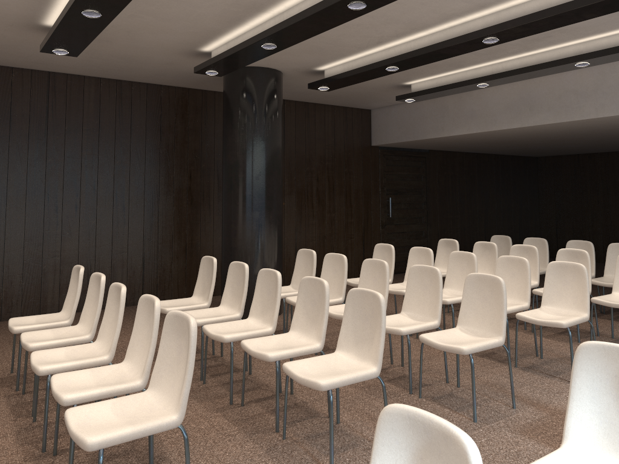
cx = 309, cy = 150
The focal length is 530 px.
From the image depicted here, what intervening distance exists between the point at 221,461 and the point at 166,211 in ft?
16.6

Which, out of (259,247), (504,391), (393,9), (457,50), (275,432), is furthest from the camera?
(259,247)

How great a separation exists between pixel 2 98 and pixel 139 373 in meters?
4.96

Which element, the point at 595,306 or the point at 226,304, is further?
the point at 595,306

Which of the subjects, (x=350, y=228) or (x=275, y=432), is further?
(x=350, y=228)

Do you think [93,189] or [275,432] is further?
[93,189]

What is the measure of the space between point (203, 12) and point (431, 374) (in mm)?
3713

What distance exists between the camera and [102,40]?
560cm

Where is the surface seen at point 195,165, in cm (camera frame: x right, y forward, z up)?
(-172, 802, -24)

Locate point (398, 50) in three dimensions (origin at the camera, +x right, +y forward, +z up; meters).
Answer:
(0.98, 5.82, 1.10)

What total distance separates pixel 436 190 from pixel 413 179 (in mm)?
646

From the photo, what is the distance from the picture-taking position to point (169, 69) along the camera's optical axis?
22.5 ft

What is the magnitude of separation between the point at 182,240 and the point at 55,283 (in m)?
1.75

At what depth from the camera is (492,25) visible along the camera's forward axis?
469 centimetres

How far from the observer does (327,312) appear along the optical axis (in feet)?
12.2

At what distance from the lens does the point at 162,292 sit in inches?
299

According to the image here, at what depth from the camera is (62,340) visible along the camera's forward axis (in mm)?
3815

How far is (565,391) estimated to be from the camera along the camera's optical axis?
4.04 metres

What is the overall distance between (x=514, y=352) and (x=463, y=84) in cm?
335

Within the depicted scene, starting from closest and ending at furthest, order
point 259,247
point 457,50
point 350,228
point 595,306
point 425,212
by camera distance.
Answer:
point 457,50 → point 595,306 → point 259,247 → point 350,228 → point 425,212

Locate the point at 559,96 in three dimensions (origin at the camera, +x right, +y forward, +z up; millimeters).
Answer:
(3321, 7039, 716)

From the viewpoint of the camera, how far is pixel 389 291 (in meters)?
5.90

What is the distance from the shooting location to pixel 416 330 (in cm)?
414
